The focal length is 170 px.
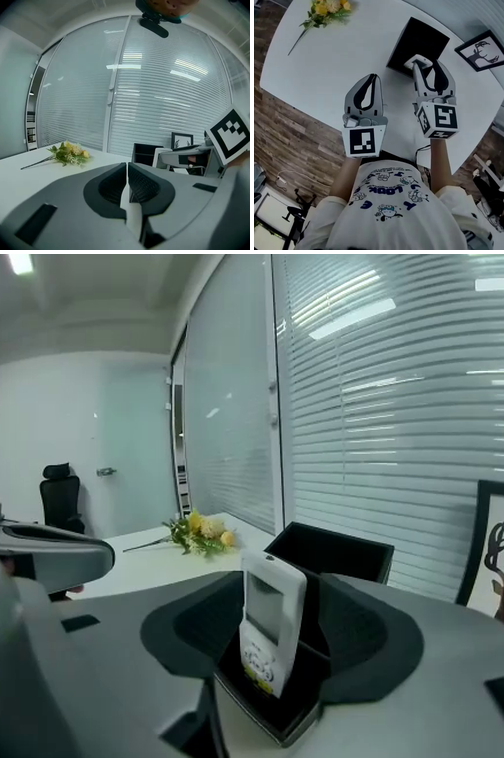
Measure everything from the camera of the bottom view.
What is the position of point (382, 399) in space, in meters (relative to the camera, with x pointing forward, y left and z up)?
(0.212, -0.219, 0.181)

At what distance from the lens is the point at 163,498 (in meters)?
2.162

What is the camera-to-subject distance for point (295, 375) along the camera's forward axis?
345mm

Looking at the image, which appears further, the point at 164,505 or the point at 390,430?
the point at 164,505

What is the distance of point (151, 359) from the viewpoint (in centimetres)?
163.3

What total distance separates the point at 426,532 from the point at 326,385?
1.123ft

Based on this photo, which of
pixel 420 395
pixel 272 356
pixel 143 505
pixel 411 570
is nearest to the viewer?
pixel 420 395

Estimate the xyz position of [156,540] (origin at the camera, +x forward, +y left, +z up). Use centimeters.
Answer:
(53.6, 30.6, -11.2)

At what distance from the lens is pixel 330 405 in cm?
30.0

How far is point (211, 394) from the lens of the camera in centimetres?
74.5

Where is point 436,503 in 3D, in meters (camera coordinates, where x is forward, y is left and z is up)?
(0.180, -0.282, -0.003)

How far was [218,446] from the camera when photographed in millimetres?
765

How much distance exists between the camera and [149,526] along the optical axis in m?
2.135

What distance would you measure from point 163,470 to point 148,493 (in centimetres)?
33.7

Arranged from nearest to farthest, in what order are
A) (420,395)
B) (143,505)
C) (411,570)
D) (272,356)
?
(420,395)
(411,570)
(272,356)
(143,505)

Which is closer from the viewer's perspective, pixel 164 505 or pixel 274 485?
pixel 274 485

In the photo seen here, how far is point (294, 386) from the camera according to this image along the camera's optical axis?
358 mm

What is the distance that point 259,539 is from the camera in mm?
491

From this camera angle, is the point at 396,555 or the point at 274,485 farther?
the point at 274,485

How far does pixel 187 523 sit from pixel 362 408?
1.528 feet

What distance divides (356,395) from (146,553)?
0.628 metres

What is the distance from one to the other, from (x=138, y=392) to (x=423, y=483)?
2583 mm

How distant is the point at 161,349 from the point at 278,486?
8.513ft
